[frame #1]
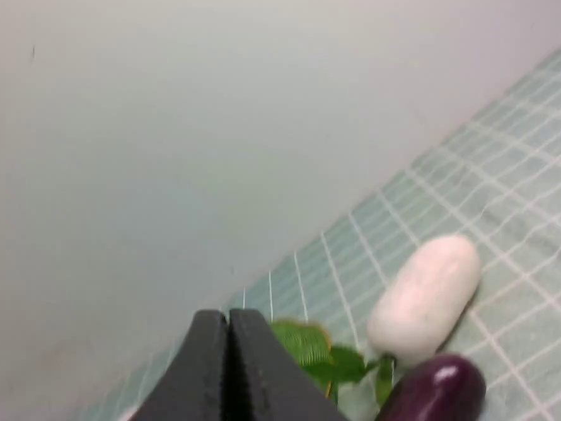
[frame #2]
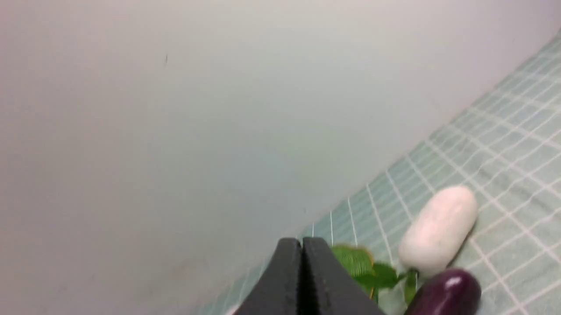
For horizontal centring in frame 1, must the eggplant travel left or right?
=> Left
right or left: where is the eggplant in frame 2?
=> Right
